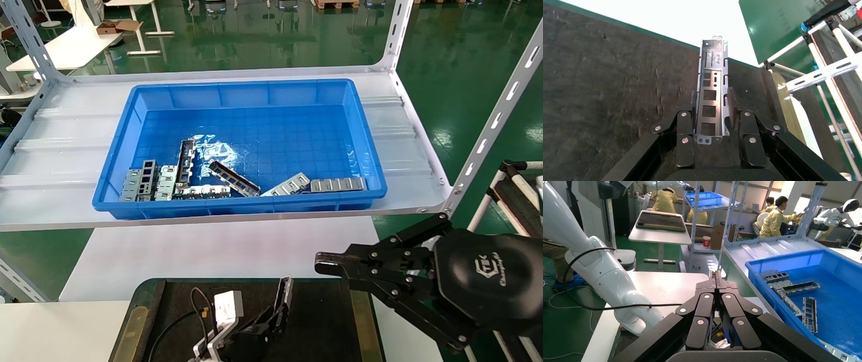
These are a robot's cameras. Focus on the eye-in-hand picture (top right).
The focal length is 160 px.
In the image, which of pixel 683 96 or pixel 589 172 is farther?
pixel 683 96

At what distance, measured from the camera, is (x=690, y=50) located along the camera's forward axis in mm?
234

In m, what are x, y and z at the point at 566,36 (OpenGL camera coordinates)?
(-0.126, 0.052, -0.151)

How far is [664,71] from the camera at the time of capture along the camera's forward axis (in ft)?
0.639

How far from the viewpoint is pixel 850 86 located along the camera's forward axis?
0.702 m

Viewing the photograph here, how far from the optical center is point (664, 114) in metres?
0.172

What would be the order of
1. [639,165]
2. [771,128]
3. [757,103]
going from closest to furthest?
1. [639,165]
2. [771,128]
3. [757,103]

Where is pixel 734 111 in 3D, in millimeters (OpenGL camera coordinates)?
(26, -15, -134)

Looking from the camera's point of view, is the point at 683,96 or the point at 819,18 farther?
the point at 819,18

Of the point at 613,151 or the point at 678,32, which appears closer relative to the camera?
the point at 613,151

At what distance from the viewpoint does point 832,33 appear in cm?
80.0

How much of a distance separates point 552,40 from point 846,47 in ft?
3.241

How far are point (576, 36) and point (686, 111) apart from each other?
0.132 metres

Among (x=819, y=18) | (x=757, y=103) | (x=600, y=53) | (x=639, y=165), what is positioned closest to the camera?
(x=639, y=165)

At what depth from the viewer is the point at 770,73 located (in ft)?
1.028

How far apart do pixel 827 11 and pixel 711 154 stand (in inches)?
150.17

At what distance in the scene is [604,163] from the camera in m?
0.127

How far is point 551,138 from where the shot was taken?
11.6 cm

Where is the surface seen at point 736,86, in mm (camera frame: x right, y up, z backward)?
(52, 9, -256)

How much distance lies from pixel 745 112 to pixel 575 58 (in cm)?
15.5

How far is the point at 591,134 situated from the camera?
0.130 metres

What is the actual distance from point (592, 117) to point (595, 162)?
3.6cm

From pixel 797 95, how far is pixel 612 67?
1297 millimetres
